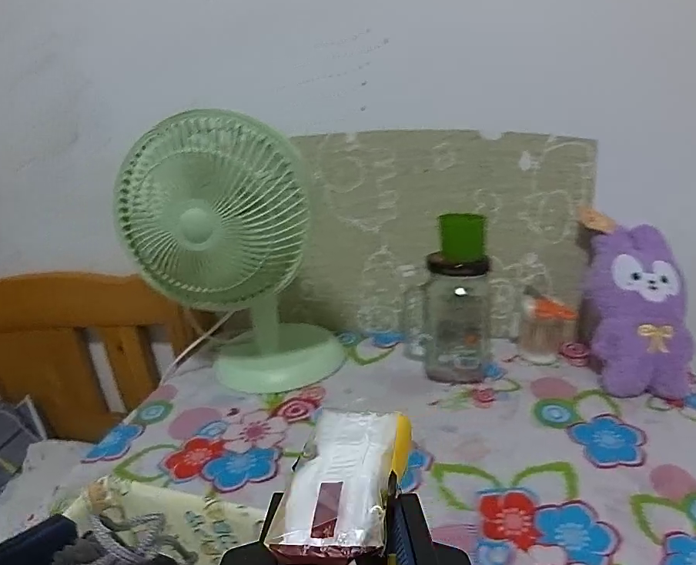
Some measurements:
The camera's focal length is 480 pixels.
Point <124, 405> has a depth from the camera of 82 cm.
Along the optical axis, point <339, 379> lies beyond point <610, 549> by 29 cm.
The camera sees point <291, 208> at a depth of 45 cm.
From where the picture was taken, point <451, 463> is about 39 cm away.
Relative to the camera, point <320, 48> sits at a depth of 59 cm.
